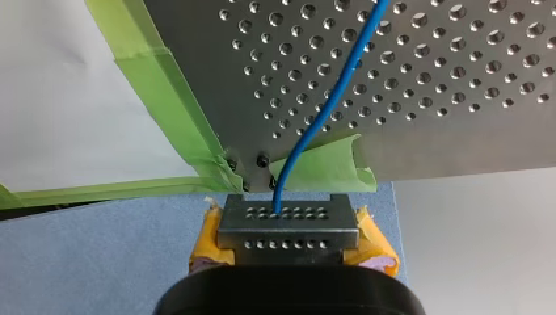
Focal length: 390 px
Seen from the camera, the green tape at (171, 118) lies at a depth of 32 centimetres.
From the green tape at (171, 118) to the point at (163, 242) it is 19 centimetres.
Of the point at (50, 109) and the point at (54, 213), the one in front from the camera's view is the point at (50, 109).
Seen from the camera, of the point at (7, 145) and the point at (163, 242) the further one is the point at (163, 242).
The Euclidean distance from the point at (116, 181) to the point at (161, 242) measures 10 centimetres.
